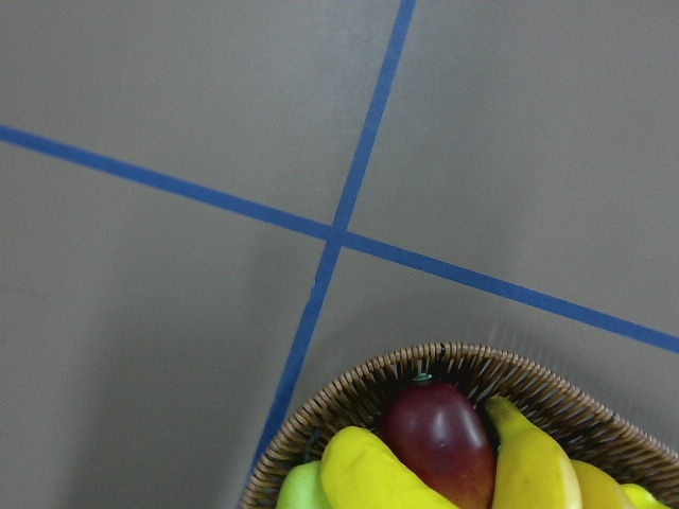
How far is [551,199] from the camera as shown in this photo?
1.062 feet

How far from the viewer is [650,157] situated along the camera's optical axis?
33.3cm

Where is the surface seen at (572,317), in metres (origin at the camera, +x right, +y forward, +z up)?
(0.151, 0.317, -0.042)

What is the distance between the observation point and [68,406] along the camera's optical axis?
28.5 centimetres

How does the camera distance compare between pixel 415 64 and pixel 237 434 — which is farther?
pixel 415 64

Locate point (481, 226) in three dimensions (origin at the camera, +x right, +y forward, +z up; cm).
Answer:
(9.2, 31.8, 1.7)

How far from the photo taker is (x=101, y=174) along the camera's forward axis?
301mm

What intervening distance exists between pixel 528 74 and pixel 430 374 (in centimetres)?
21.4

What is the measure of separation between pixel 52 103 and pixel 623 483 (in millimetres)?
415

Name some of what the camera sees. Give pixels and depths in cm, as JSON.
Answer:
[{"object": "red apple", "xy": [441, 435], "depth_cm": 24.5}]

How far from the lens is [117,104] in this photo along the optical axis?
1.005 feet

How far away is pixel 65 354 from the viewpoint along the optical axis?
0.944ft

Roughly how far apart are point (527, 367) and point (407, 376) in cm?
6.6

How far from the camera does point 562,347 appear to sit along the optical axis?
1.031 feet

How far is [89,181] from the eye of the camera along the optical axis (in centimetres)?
30.0

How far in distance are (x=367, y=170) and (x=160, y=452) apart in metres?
0.212

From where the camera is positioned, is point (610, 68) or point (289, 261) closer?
point (289, 261)
